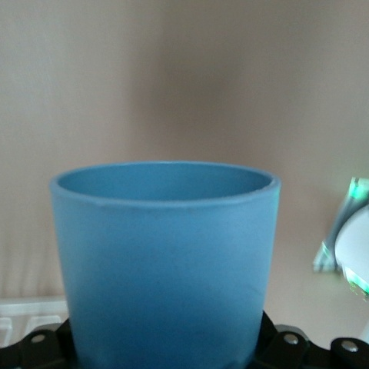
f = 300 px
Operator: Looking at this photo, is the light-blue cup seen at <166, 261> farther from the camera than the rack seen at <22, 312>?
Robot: No
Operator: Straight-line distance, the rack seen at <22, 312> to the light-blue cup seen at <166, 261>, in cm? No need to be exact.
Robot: Around 46 cm.
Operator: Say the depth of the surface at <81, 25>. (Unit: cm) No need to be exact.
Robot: Roughly 31 cm.
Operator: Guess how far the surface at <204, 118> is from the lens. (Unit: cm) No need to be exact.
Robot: 39 cm, roughly.
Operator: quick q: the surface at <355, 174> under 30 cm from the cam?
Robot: No
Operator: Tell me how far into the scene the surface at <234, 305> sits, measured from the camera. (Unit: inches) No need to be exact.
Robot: Maybe 4 in.
